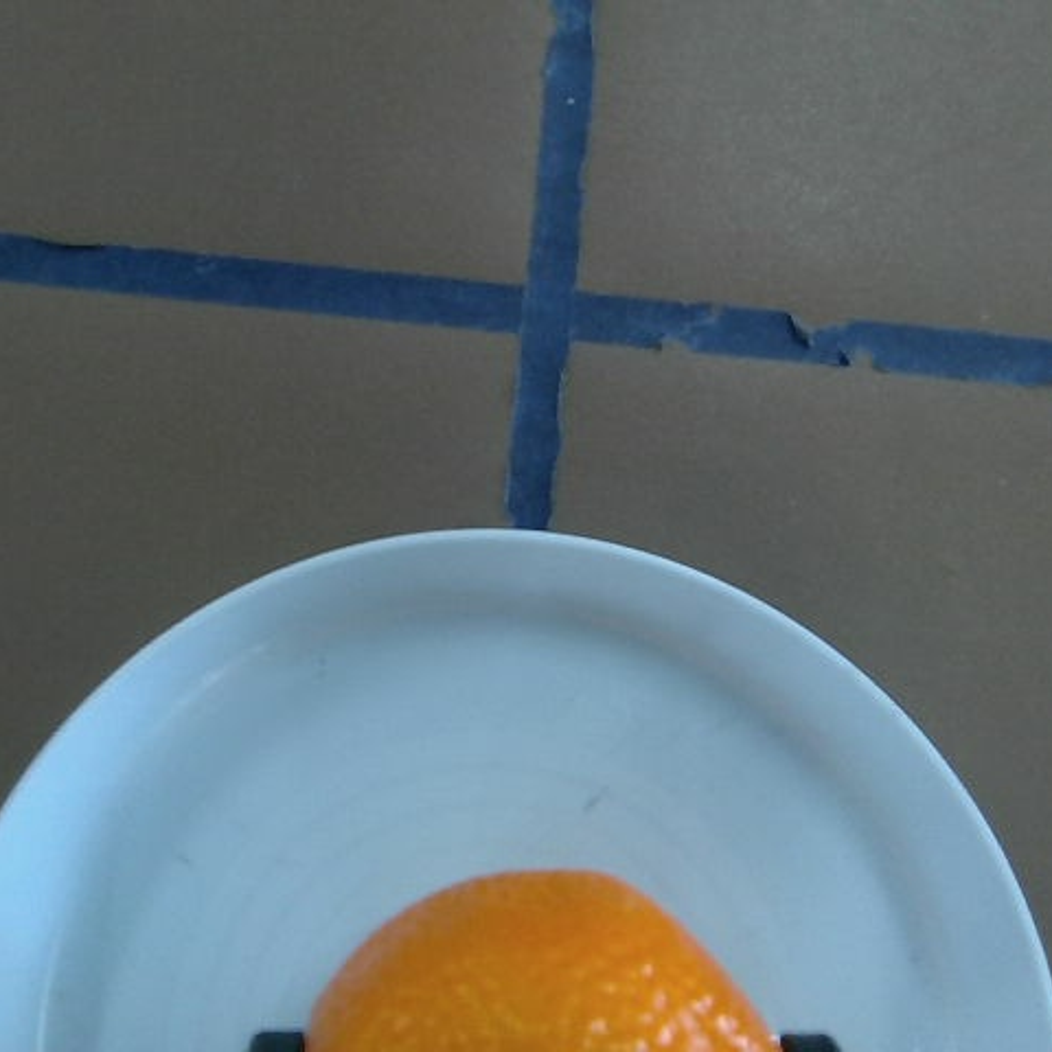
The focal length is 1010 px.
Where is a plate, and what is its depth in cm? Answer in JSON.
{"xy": [399, 717], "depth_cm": 18.7}
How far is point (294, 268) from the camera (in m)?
0.20
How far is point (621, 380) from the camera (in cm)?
19.8
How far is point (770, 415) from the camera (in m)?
0.20
